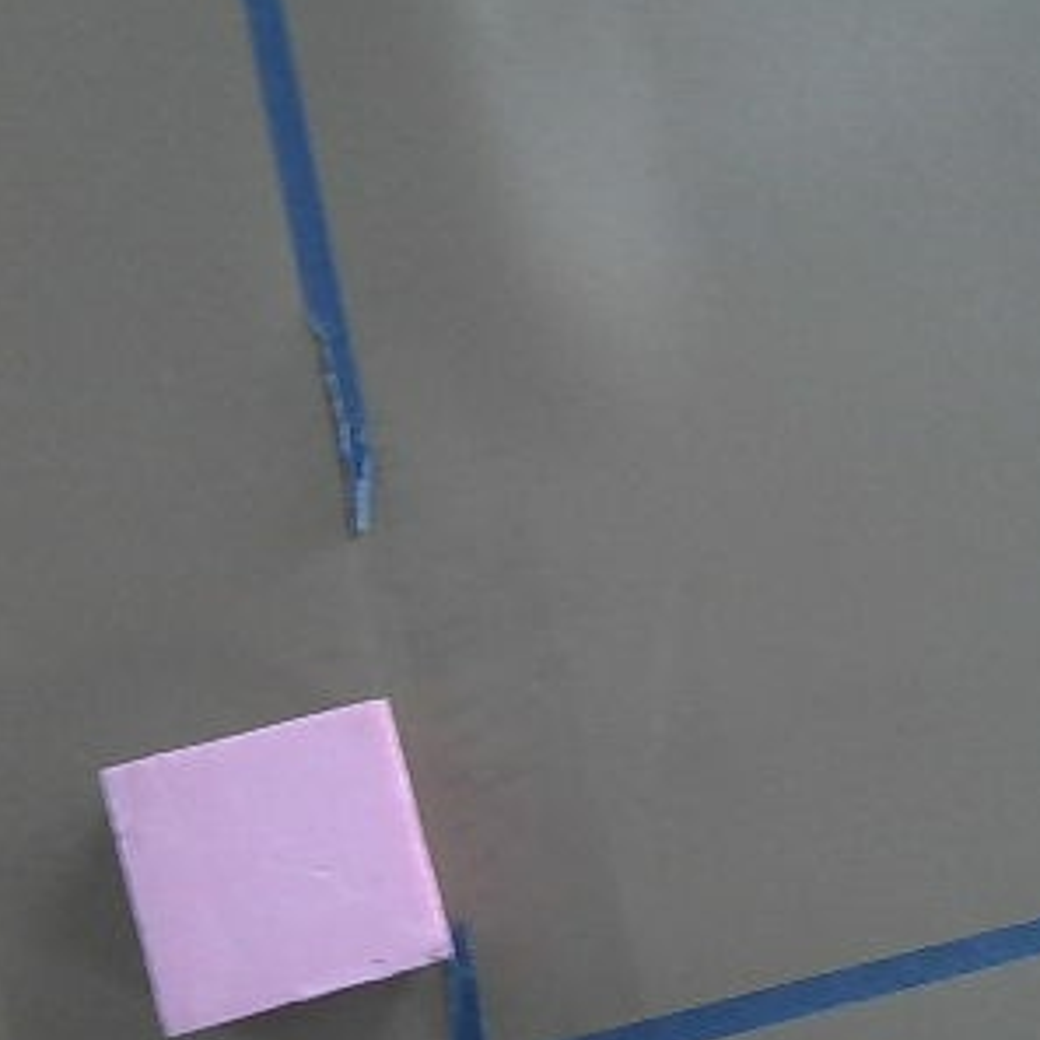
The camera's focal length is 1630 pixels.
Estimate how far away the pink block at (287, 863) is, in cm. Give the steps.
Actual size ≈ 6.2 cm
Edge pixels: (134, 903), (419, 830)
Apparent size = sqrt((419 - 134)^2 + (903 - 830)^2) = 294 px
Distance = focal length * actual size / apparent size = 1630 * 6.2 / 294 = 34.4 cm
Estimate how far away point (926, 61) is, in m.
0.472
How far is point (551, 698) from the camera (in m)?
0.429
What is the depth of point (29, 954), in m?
0.394
